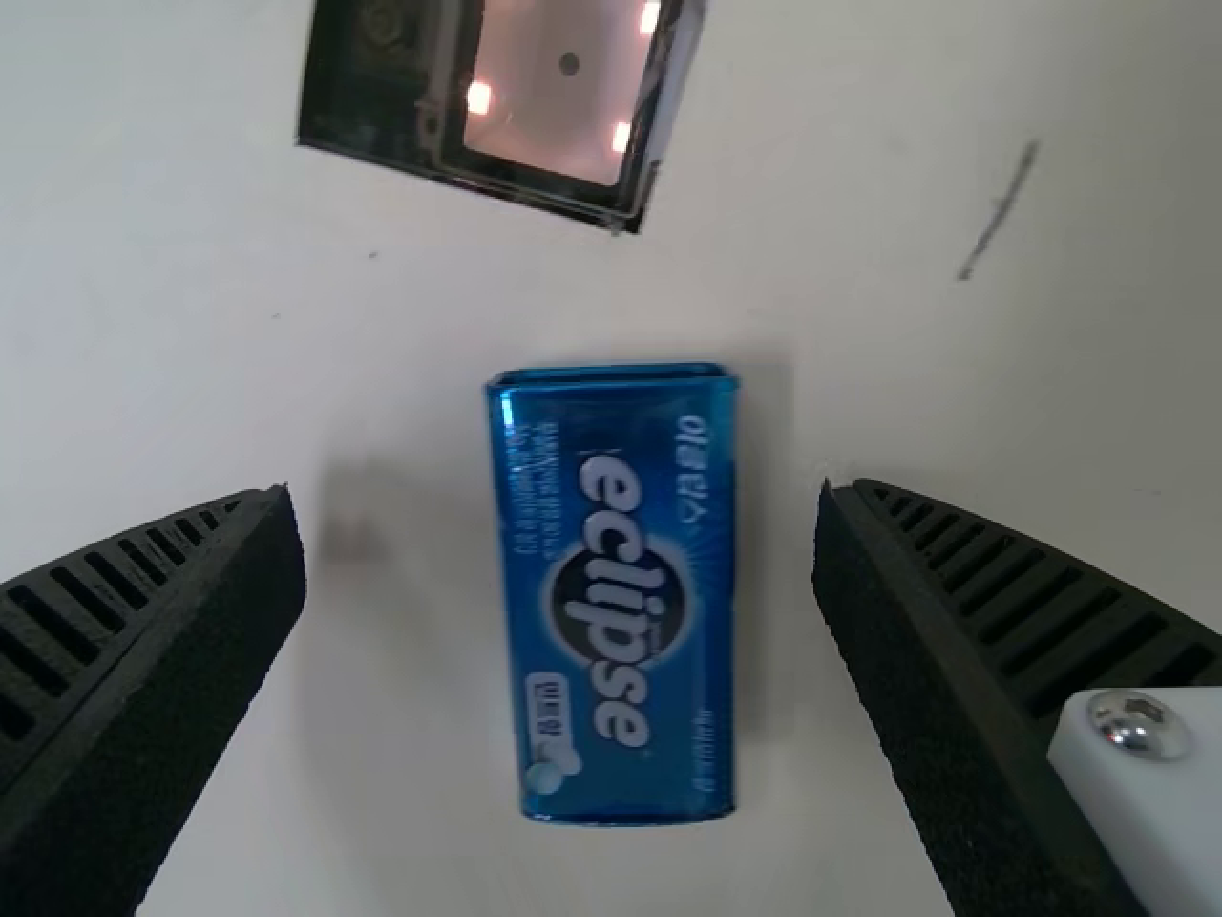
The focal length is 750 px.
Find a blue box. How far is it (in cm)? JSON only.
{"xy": [613, 457], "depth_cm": 11.1}
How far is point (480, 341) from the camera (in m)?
0.121
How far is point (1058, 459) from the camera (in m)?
0.121
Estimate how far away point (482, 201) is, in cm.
11.6
